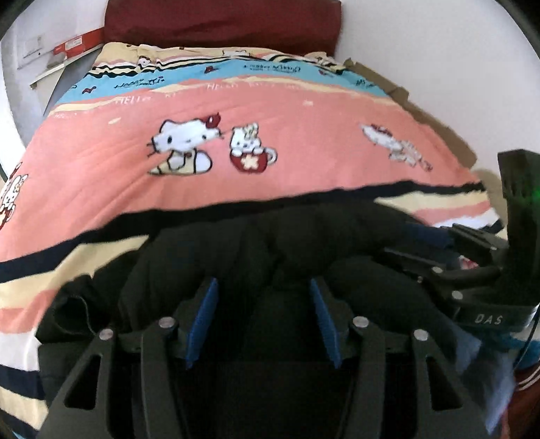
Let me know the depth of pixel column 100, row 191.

The camera is 9.4 inches from pixel column 100, row 191.

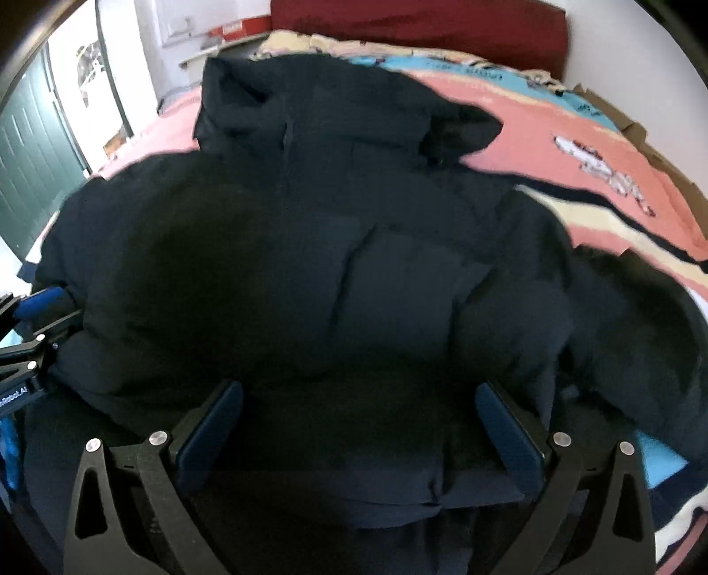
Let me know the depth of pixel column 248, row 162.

The camera is 7.4 inches from pixel column 248, row 162.

